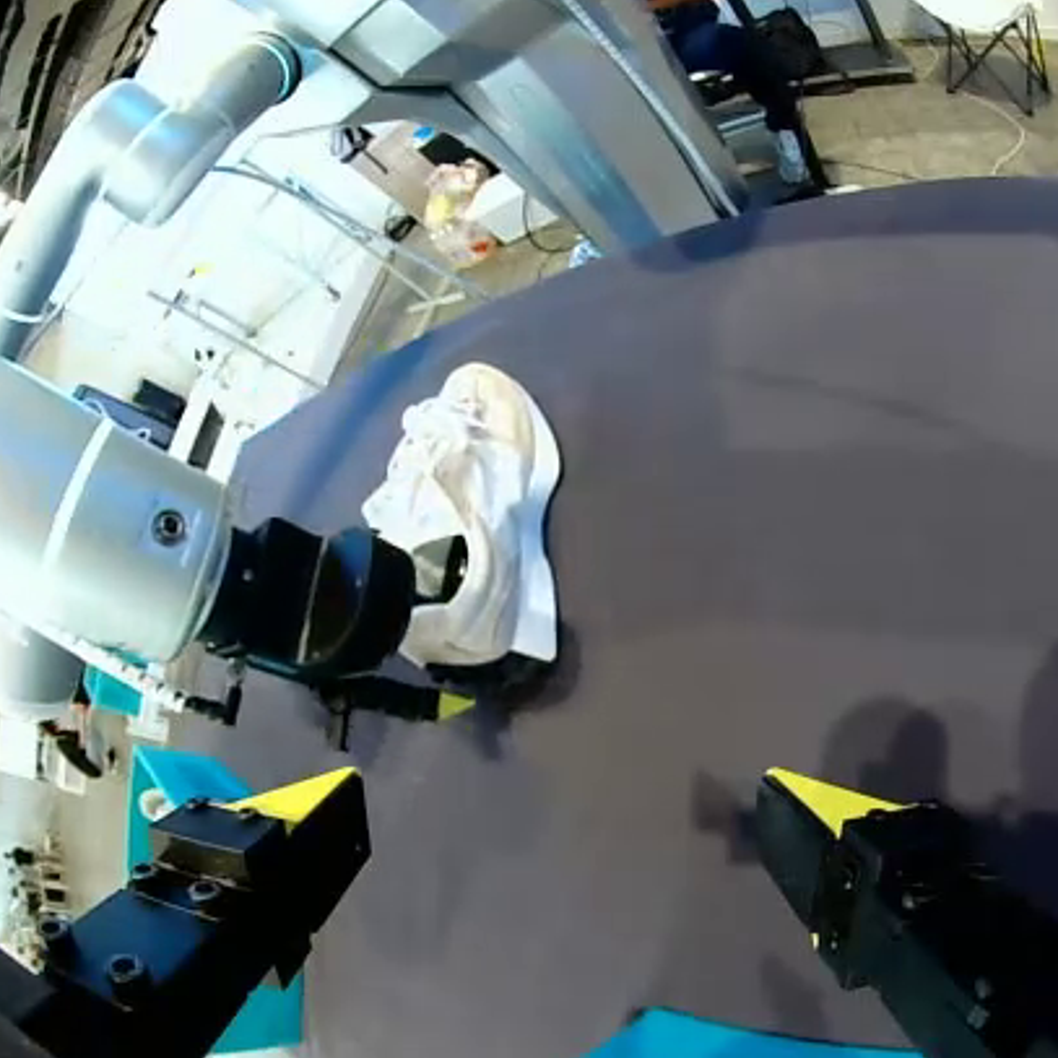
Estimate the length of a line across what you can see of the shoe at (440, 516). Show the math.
Real size ≈ 13.7 cm
Endpoints: (365, 516), (544, 516)
Size in pixels = 544 − 365 = 179 px
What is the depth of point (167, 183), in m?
0.323
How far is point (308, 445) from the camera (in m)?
0.801
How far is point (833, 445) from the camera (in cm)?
32.1
